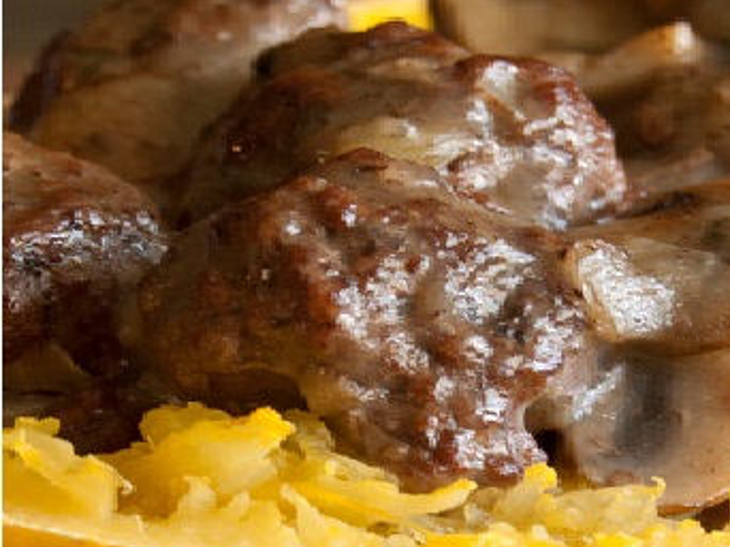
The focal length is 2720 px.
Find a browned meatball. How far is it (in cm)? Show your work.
Position in the image: (372, 317)
Opposite edges: (154, 274), (573, 360)
Size in pixels = sqrt((573 - 154)^2 + (360 - 274)^2) = 428 px
Real size: about 3.9 cm
Distance from the camera = focal length * real size / size in pixels = 2720 * 3.9 / 428 = 24.8 cm
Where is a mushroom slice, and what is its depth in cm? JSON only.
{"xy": [713, 263], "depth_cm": 26.2}
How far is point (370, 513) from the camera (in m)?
0.24
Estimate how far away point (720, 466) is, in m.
0.26
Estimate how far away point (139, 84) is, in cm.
31.2
